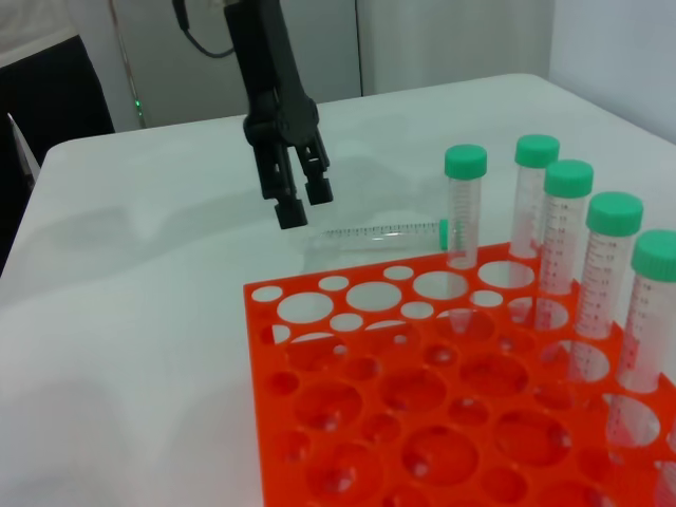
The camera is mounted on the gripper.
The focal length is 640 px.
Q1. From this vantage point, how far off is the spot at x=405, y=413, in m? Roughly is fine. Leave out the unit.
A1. 0.28

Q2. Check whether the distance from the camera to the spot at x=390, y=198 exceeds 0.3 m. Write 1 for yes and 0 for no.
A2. 1

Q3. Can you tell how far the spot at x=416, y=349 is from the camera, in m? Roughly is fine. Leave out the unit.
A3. 0.31

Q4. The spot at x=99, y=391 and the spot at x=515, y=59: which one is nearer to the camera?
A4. spot at x=99, y=391

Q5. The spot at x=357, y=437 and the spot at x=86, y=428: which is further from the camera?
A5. spot at x=86, y=428

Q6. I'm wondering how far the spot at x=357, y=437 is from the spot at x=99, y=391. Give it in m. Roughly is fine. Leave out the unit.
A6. 0.19

